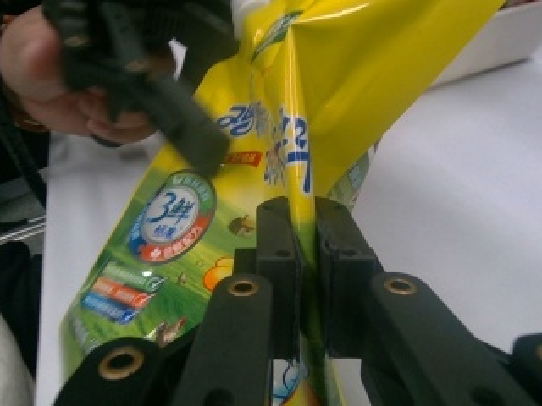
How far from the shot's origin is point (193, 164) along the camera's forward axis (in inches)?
6.02

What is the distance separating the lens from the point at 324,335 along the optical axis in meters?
0.083

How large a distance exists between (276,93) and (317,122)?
0.92 inches

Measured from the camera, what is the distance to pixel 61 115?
0.221 metres

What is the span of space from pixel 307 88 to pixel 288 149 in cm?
3.1

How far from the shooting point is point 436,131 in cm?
24.9

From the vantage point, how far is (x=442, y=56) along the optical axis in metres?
0.107

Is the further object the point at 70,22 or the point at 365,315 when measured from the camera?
the point at 70,22

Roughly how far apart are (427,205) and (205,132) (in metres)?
0.128

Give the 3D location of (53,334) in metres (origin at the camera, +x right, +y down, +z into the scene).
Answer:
(-0.102, 0.062, 0.170)

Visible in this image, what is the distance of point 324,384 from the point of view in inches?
3.36

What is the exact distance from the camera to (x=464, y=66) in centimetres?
28.1

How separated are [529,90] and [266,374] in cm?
31.3

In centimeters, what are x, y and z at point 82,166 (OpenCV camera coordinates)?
(-14.0, -2.7, 26.9)

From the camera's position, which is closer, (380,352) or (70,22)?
(380,352)

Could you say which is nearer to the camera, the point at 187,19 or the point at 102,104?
the point at 187,19

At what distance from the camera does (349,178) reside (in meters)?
0.153
